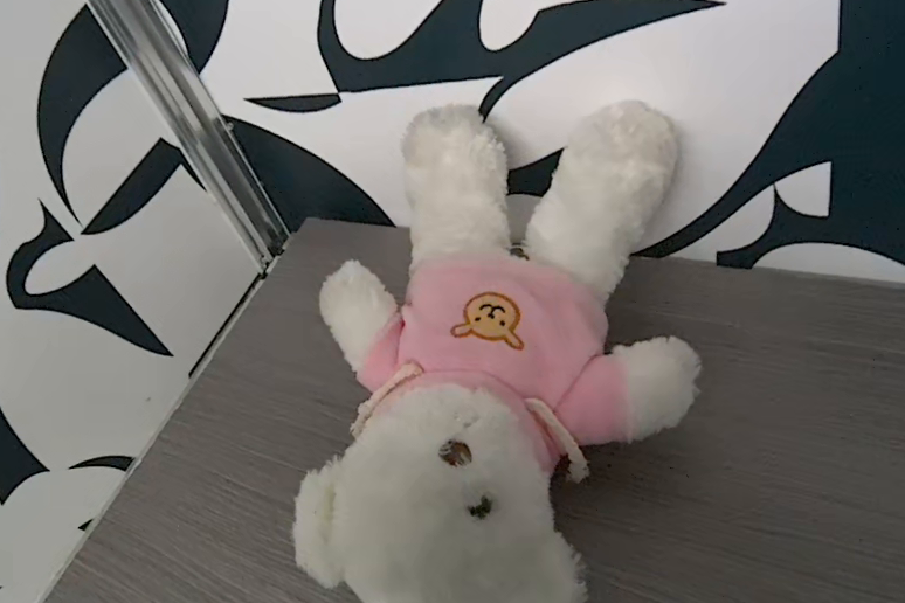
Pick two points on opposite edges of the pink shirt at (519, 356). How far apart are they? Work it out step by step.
Real span ~ 13.2 cm
Edge pixels: (403, 311), (627, 398)
Span in the image = sqrt((627 - 403)**2 + (398 - 311)**2) = 240 px
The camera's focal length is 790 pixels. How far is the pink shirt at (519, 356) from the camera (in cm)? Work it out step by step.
Distance = focal length * real span / span in the image = 790 * 13.2 / 240 = 43.5 cm
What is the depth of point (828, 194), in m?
0.451
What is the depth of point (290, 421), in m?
0.586
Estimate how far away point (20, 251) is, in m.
0.603
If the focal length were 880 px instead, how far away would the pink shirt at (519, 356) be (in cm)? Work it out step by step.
Distance = focal length * real span / span in the image = 880 * 13.2 / 240 = 48.4 cm
